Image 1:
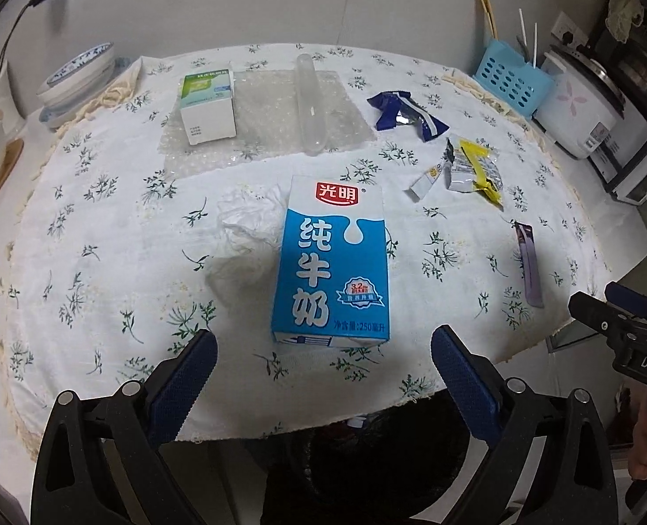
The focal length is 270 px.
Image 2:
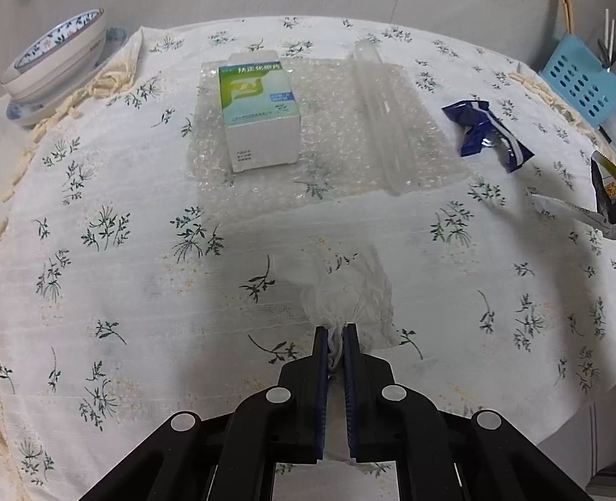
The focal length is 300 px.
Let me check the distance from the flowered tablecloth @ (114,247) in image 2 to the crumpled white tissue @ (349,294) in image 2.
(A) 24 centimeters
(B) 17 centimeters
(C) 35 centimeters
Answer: B
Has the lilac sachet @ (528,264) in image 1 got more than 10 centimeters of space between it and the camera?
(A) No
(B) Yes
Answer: B
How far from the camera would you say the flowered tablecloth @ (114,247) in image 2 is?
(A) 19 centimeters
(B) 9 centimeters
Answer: A
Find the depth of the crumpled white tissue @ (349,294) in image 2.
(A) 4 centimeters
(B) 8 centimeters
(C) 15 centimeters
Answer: C
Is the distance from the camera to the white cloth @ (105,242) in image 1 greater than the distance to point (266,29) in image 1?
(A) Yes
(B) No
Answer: B
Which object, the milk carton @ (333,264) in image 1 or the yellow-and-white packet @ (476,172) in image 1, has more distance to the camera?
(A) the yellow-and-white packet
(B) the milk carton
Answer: A
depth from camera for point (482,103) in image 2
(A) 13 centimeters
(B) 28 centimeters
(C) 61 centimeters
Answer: B
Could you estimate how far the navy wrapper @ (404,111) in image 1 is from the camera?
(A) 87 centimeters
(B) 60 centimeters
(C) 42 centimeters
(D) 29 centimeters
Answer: D
